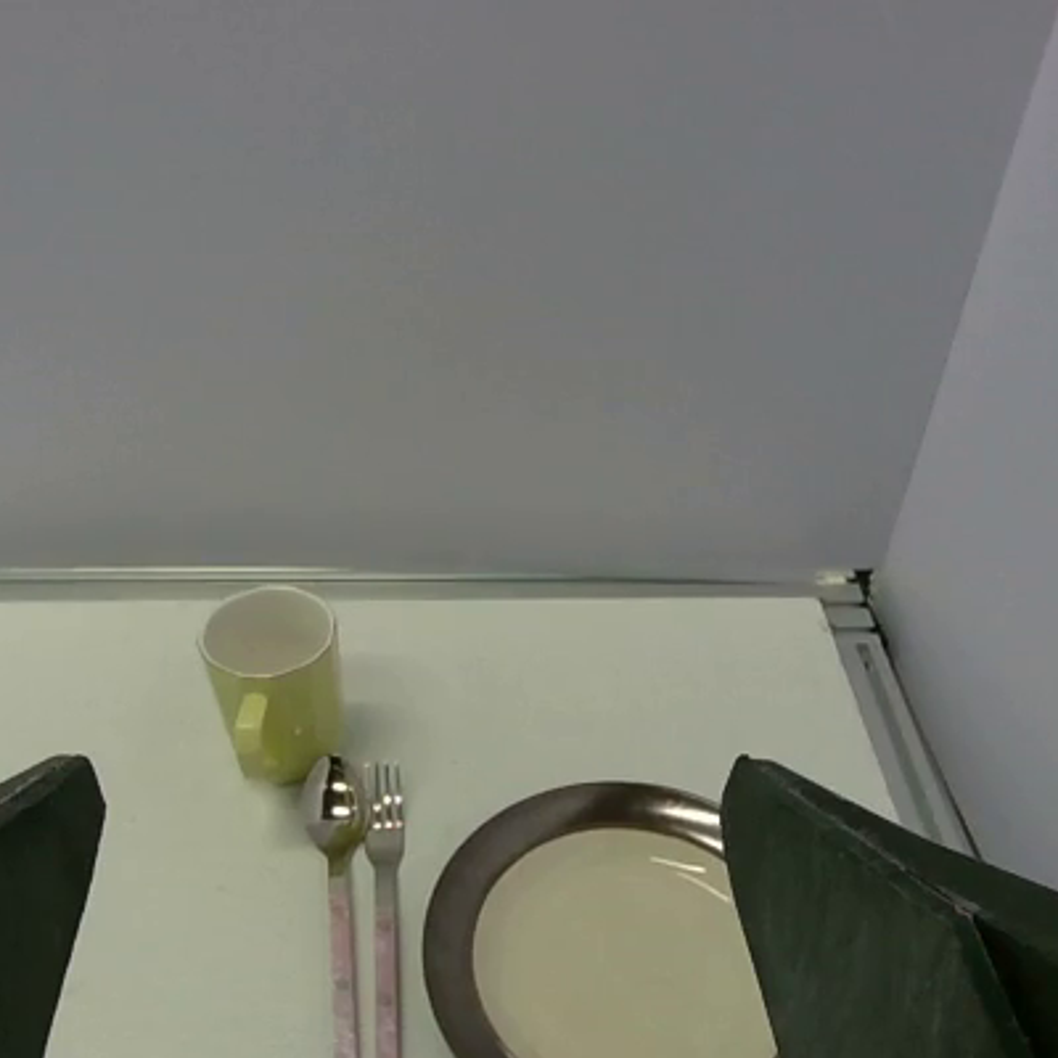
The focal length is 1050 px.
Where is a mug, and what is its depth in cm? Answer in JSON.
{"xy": [268, 641], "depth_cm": 64.3}
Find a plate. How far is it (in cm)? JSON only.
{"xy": [591, 985], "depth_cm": 56.2}
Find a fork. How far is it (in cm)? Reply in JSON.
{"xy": [387, 839], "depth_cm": 63.5}
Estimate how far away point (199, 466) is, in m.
0.80
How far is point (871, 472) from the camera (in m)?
0.76
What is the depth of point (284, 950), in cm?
58.7
